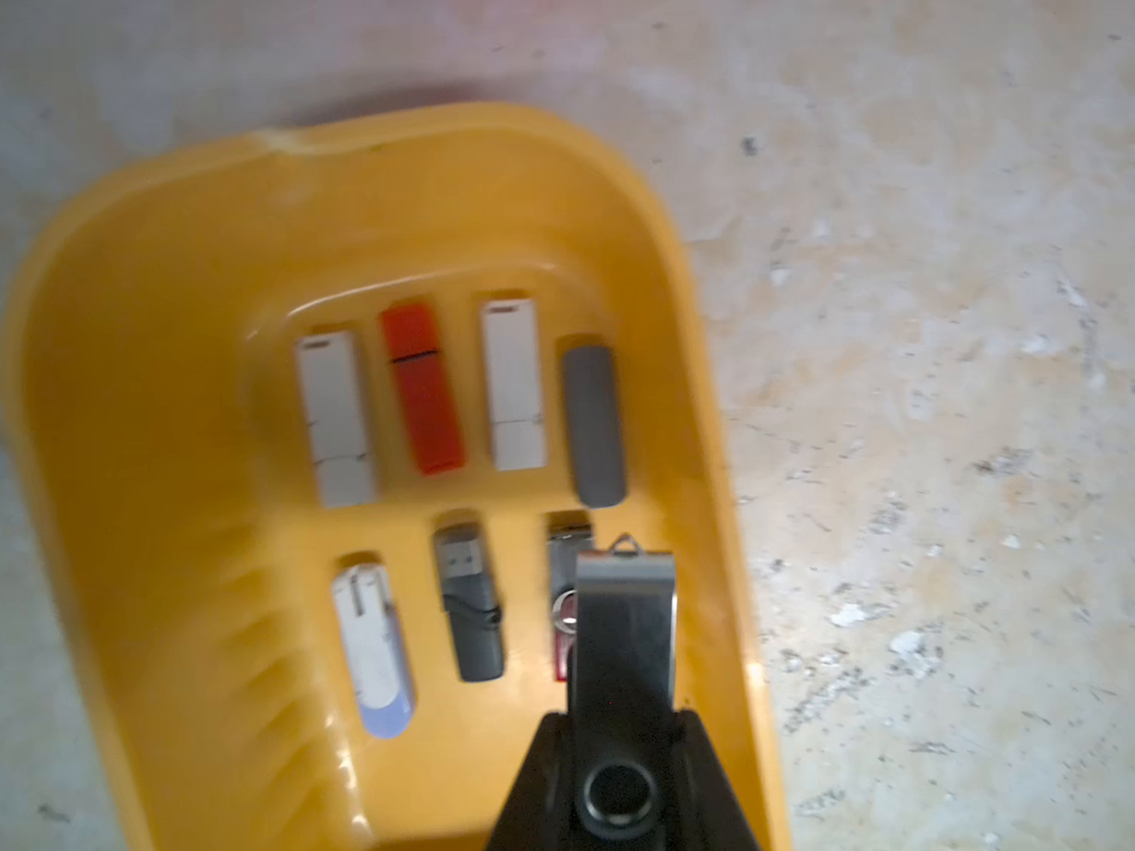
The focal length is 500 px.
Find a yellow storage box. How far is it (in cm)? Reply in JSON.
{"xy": [149, 404], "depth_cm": 14.8}
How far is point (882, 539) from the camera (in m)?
0.203
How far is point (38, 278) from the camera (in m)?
0.114
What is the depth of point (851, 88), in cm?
19.0
